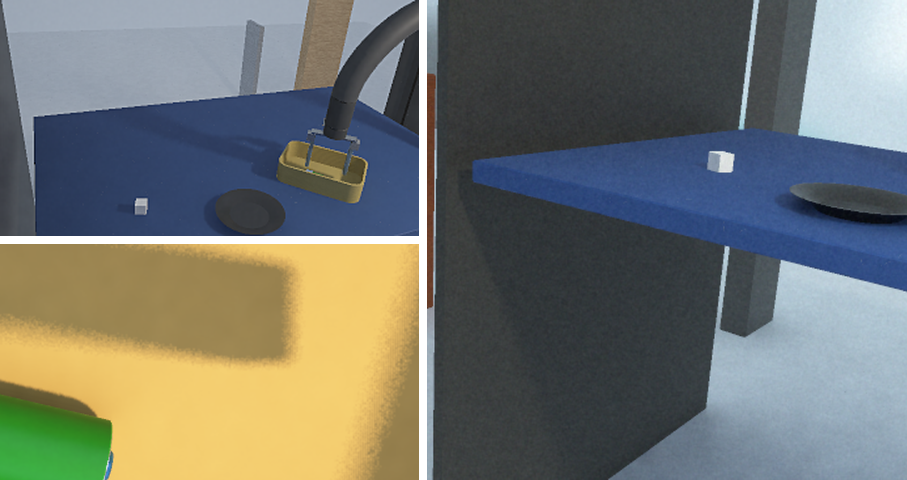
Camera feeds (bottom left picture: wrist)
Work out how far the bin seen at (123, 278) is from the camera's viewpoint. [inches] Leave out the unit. 5.2
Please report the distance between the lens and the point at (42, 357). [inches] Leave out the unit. 5.4
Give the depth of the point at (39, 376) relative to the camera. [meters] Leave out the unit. 0.138
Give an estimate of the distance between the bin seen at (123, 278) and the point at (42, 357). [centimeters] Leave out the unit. 1.9
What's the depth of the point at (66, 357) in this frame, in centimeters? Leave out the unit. 13.7
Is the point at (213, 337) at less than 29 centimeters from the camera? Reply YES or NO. YES
